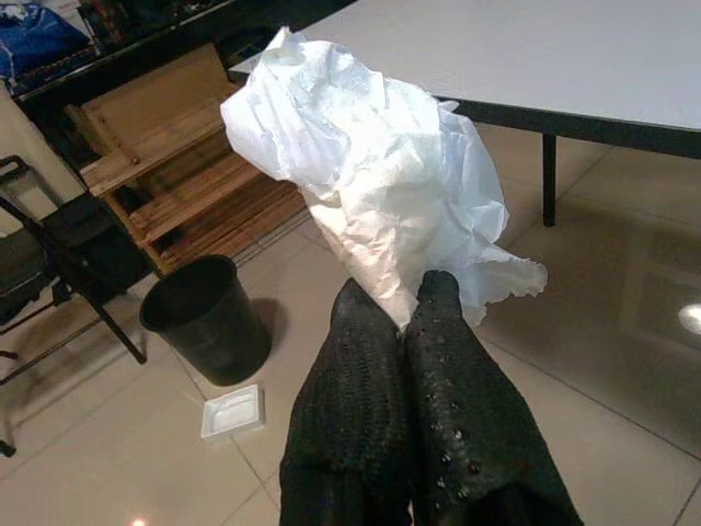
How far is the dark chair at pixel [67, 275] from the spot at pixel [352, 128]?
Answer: Roughly 129 centimetres
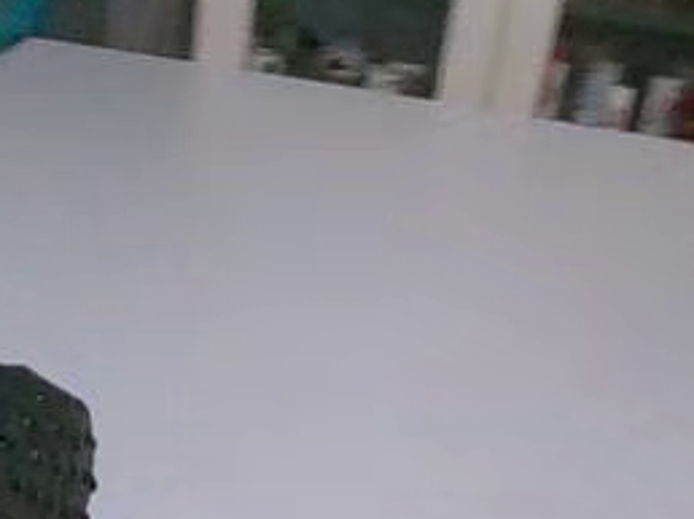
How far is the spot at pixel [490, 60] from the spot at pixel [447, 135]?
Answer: Roughly 52 centimetres
